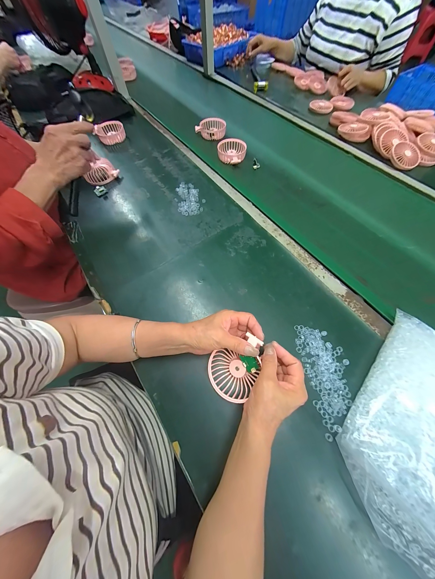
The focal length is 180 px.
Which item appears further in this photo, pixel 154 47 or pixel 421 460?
pixel 154 47

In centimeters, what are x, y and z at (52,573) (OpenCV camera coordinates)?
(-10.2, 17.6, 11.3)

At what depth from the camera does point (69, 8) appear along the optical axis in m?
0.619

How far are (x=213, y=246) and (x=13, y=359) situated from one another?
1.182 ft

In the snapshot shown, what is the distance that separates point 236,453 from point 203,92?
4.700 feet

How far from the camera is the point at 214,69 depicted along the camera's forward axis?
0.920 meters

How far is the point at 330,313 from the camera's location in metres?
0.357

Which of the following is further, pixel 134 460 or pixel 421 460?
pixel 421 460

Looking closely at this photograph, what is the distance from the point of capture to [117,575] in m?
0.157

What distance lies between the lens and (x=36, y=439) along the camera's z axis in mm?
166

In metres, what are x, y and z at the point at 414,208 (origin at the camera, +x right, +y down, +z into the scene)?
(0.588, -0.243, 0.548)

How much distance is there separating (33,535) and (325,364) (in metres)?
0.370

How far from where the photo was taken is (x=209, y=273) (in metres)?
0.405

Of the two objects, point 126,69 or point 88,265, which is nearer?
point 88,265

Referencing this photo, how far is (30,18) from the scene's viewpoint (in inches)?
27.36

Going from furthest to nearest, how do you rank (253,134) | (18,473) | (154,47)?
(154,47) → (253,134) → (18,473)

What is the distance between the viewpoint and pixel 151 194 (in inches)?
20.51

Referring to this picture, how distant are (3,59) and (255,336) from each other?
1.893m

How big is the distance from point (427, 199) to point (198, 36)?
1363 millimetres

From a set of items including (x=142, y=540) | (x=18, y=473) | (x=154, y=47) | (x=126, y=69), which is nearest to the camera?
(x=18, y=473)

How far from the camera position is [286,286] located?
1.241 ft

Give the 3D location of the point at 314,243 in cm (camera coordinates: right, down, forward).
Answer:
(27.2, -12.9, 51.2)

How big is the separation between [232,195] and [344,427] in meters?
0.550
